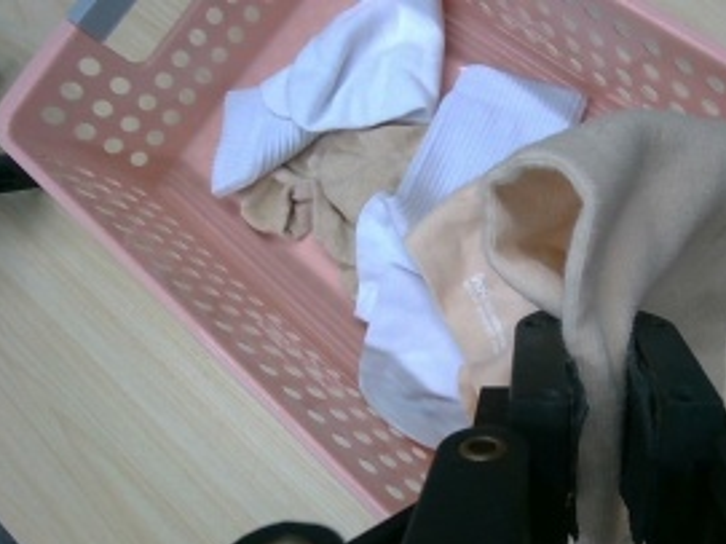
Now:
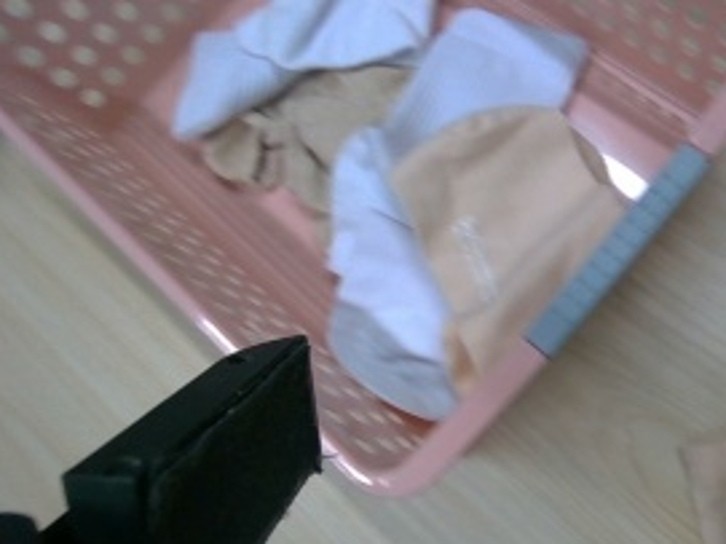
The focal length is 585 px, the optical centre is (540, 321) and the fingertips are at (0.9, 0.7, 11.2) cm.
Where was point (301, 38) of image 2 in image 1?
[321, 102]
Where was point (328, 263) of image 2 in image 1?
[355, 310]
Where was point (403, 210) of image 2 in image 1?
[420, 268]
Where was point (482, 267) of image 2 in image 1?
[492, 320]
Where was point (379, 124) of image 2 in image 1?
[395, 186]
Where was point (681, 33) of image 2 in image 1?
[669, 98]
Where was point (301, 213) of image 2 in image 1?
[329, 262]
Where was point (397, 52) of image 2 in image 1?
[410, 112]
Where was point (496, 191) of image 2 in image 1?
[504, 248]
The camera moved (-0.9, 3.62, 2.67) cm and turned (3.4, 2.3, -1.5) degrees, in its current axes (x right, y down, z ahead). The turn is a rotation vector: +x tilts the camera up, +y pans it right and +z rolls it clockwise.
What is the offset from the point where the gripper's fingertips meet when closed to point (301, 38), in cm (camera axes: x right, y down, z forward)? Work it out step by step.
Same point in image 1: (321, 102)
Lens distortion: small
Corrected for the turn = (321, 102) rotated by (-3.4, -2.3, 1.5) degrees = (304, 132)
Disparity in y = 132 - 38 = 94 px
Pixels from centre = 132 - 321 = -189 px
Depth = (focal length · move down - pixels from centre · move ahead) / disparity = (585 · 3.62 - (-189) · 2.67) / 94 = (2117.7 - (-504.63)) / 94 = 2622.33 / 94 = 27.9 cm
Right of the camera = (x - centre x) · depth / focal length = (301 - 540) · 27.9 / 585 = -11.4 cm
Down from the camera = (y - centre y) · depth / focal length = (38 - 321) · 27.9 / 585 = -13.5 cm
Offset = (right, down, depth) - fingertips = (-11.4, -13.5, 27.9) - (0.9, 0.7, 11.2) = (-12.3, -14.2, 16.7) cm
Between the fingers? no
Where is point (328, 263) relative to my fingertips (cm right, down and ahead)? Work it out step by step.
Same point in image 1: (355, 310)
Lens distortion: small
Corrected for the turn = (355, 310) rotated by (-3.4, -2.3, 1.5) degrees = (329, 340)
Disparity in y = 340 - 263 = 77 px
Pixels from centre = 340 - 321 = 19 px
Depth = (focal length · move down - pixels from centre · move ahead) / disparity = (585 · 3.62 - 19 · 2.67) / 77 = (2117.7 - 50.73) / 77 = 2066.97 / 77 = 26.8 cm
Right of the camera = (x - centre x) · depth / focal length = (328 - 540) · 26.8 / 585 = -9.7 cm
Down from the camera = (y - centre y) · depth / focal length = (263 - 321) · 26.8 / 585 = -2.7 cm
Offset = (right, down, depth) - fingertips = (-9.7, -2.7, 26.8) - (0.9, 0.7, 11.2) = (-10.6, -3.4, 15.6) cm
Between the fingers? no
